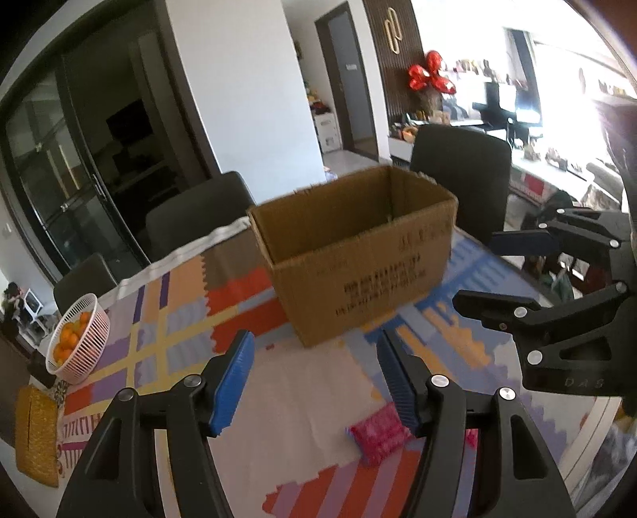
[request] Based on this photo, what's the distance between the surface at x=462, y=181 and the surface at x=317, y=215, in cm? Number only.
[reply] 57.6
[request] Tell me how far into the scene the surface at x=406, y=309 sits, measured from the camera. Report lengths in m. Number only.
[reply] 0.323
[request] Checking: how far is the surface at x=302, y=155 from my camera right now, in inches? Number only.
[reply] 52.3
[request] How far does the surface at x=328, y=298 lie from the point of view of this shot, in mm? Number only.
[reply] 259
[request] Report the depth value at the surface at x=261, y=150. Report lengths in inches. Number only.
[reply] 47.8
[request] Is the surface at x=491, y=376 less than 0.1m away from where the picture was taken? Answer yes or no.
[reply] No.
